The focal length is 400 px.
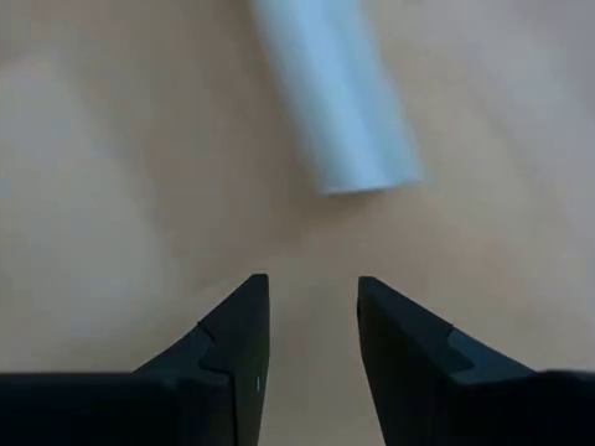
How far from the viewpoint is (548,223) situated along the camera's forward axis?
0.158 metres

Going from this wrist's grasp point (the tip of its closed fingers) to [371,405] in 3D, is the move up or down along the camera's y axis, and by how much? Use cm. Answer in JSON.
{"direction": "down", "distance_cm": 4.0}

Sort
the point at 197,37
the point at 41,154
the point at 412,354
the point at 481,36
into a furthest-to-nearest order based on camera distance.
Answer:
the point at 481,36 → the point at 197,37 → the point at 41,154 → the point at 412,354

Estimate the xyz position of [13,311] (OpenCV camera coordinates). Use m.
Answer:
(-0.088, 0.027, 0.118)

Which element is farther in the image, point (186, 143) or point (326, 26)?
point (326, 26)

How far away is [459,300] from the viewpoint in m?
0.144

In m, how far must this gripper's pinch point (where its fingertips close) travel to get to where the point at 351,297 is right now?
0.032

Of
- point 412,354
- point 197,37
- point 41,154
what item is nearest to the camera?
point 412,354

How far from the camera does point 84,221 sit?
12.8 cm

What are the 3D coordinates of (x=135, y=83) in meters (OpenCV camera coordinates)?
(-0.059, -0.051, 0.143)

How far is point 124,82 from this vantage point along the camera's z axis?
142mm

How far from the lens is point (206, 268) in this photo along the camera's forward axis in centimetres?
13.2

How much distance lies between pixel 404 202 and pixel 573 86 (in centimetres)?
9.6

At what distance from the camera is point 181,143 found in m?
0.140

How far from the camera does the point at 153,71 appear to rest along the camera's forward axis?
0.145 meters

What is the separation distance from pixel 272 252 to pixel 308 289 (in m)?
0.017

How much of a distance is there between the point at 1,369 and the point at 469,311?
15.2 centimetres

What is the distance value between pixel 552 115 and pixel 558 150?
0.015 meters

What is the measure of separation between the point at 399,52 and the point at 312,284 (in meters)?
0.101

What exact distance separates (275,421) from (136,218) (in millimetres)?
79

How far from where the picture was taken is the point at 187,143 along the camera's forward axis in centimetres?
14.1

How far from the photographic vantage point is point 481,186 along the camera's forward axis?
157 millimetres

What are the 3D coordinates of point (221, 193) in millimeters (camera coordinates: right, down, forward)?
(-27, -10, 139)

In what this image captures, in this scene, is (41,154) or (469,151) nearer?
(41,154)

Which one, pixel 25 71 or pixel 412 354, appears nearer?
pixel 412 354

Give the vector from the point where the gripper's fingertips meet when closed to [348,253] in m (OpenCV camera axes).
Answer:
(0.014, -0.008, 0.032)

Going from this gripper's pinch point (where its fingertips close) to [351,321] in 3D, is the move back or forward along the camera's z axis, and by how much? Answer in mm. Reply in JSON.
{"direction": "forward", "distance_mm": 26}
